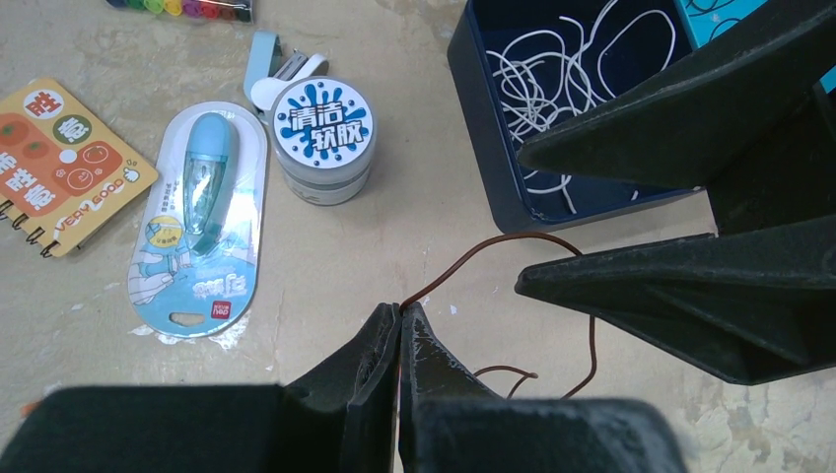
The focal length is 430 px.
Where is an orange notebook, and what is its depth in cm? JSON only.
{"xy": [74, 172], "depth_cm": 27.5}
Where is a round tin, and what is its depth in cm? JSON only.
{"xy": [323, 125], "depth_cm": 25.5}
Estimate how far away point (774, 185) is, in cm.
13.9
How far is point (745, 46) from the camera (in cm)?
12.1
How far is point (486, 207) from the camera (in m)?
0.341
